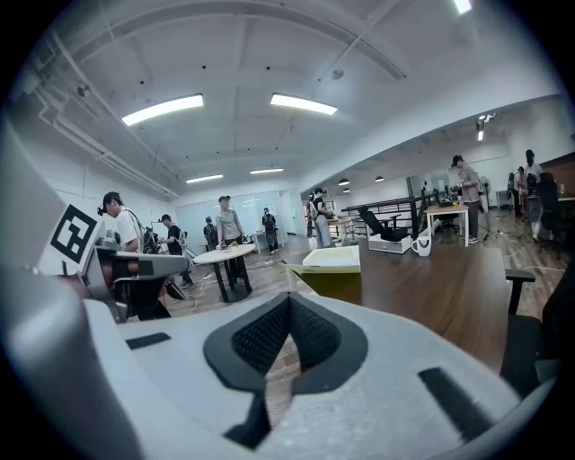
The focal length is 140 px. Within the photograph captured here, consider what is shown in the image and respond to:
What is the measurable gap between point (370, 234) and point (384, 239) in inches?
107.80

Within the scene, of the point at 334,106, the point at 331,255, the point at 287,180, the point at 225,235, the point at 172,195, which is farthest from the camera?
the point at 287,180

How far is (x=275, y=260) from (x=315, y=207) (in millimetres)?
1780

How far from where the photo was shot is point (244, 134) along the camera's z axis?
11.513ft

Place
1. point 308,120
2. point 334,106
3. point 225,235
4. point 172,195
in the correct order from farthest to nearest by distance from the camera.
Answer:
point 172,195 > point 308,120 > point 225,235 > point 334,106

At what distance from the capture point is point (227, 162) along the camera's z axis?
4.644 metres

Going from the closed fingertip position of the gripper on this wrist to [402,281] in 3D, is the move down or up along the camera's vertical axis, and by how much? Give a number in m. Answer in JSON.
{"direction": "down", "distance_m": 0.168}

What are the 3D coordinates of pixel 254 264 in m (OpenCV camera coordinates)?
(-0.946, 1.046, 3.592)

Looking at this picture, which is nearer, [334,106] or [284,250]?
[334,106]

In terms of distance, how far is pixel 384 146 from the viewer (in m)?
2.265

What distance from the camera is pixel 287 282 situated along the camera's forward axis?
2.238m

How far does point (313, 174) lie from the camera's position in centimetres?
495.5

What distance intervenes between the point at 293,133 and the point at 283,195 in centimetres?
279.9

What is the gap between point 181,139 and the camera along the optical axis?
2.824m

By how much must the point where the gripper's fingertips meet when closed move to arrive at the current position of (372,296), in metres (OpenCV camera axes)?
(0.305, 0.199, 0.303)

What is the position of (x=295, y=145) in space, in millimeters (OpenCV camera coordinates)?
(226, -3057, 4635)

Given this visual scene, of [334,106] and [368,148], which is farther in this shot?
[368,148]

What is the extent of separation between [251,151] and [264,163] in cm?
89.8

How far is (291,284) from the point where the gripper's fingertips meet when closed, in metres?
1.053

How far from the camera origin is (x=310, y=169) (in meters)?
5.024

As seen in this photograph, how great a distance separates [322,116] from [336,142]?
0.829 meters

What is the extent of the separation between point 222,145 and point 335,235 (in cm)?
492.5

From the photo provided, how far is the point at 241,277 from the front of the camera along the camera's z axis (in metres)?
2.645

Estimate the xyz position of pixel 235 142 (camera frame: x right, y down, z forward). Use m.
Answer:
(-1.721, -2.724, 3.811)

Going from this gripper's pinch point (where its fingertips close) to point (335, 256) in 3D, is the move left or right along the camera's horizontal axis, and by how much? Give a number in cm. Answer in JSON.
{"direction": "right", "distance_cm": 31.3}

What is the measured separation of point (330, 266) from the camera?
25.81 inches

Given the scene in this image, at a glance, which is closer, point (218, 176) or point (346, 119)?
point (346, 119)
